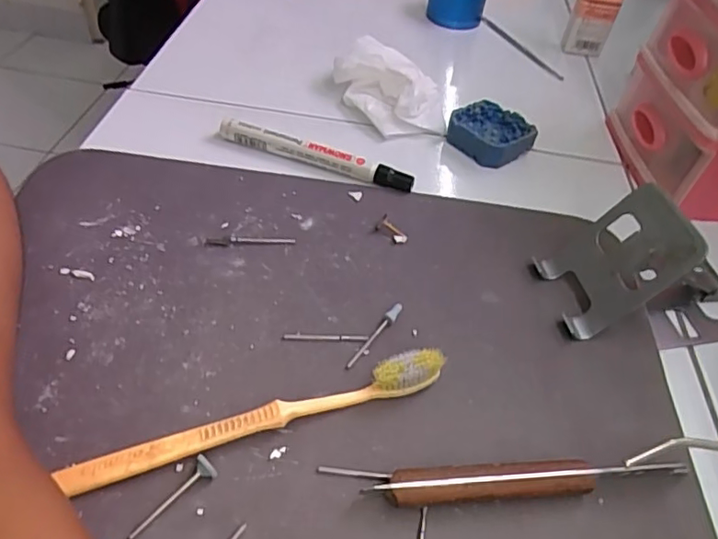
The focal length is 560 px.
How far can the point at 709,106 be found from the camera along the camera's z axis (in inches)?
13.93

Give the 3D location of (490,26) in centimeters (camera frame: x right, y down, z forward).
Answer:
(14.1, -26.1, 59.7)

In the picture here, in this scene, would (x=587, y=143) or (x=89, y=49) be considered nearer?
(x=587, y=143)

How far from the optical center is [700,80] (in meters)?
0.357

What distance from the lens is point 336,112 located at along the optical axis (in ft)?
1.485

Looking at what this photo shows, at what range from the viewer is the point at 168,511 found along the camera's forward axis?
0.227 metres

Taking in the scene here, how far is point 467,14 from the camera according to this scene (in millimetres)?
565

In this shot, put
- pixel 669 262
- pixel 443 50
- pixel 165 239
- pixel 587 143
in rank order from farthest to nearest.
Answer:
pixel 443 50 → pixel 587 143 → pixel 165 239 → pixel 669 262

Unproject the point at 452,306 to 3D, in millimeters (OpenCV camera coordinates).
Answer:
(53, 21, 314)

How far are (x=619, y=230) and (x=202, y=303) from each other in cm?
23.5

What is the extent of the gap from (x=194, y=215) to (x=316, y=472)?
0.180 m

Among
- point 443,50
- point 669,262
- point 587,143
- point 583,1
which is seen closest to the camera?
point 669,262

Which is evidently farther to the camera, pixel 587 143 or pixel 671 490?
pixel 587 143

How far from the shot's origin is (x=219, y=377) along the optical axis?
10.72 inches

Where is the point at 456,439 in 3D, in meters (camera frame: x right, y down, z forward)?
(0.045, 0.079, 0.259)

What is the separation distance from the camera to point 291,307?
11.92 inches

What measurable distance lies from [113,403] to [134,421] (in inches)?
0.56

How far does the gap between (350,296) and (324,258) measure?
0.107ft

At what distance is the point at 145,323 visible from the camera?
29.0 centimetres

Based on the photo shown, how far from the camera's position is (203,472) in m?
0.233

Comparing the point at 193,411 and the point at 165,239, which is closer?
the point at 193,411

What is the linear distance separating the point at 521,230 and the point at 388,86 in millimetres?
166

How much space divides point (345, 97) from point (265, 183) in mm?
120
